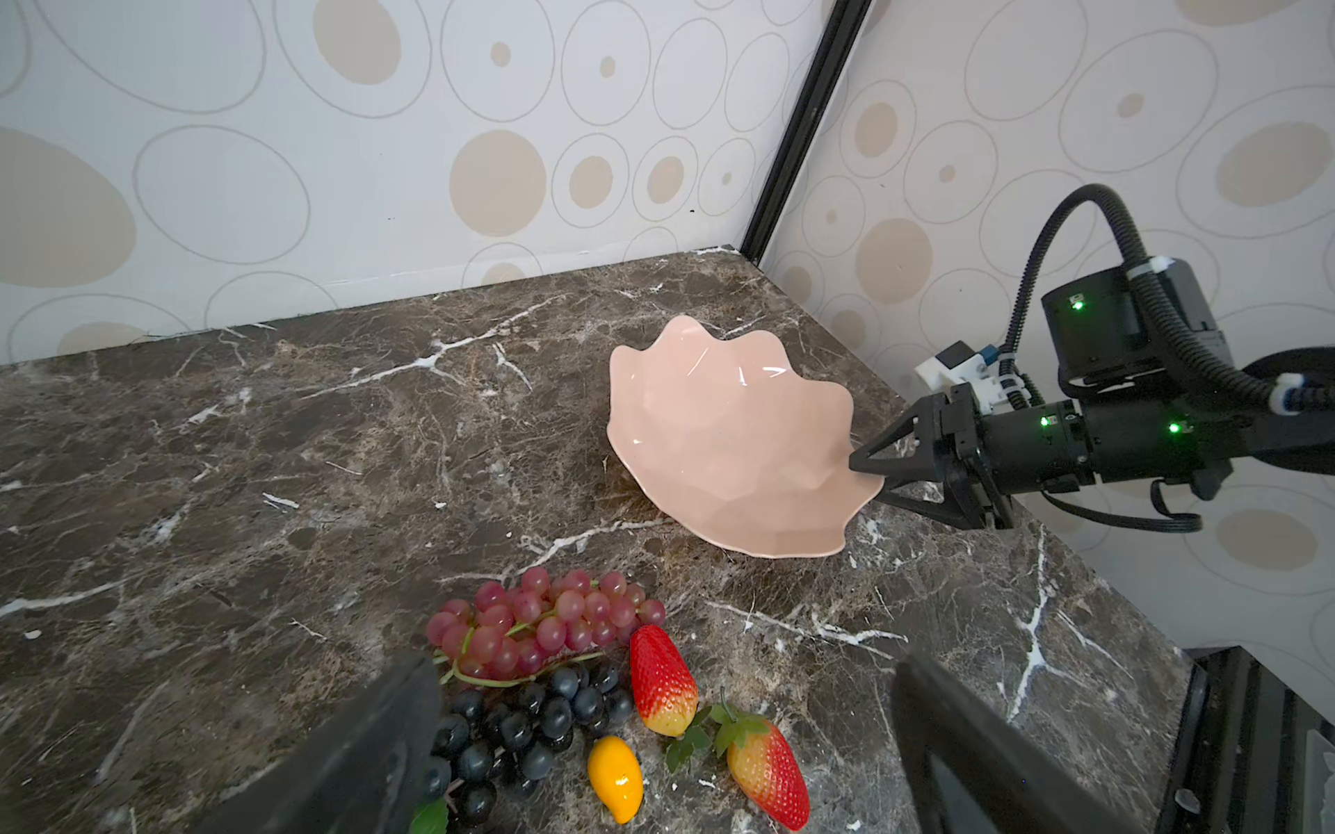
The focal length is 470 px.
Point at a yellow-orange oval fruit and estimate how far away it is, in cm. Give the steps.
Pixel: (616, 775)
Edges: (594, 790), (640, 767)
Size in pixels = sqrt((640 - 594)^2 + (790 - 767)^2) = 51 px
Real size ≈ 2.7 cm
Distance from the camera = focal length * real size / size in pixels = 470 * 2.7 / 51 = 24.9 cm
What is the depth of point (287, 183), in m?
0.39
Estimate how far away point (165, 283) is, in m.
0.38
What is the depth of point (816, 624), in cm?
37.4
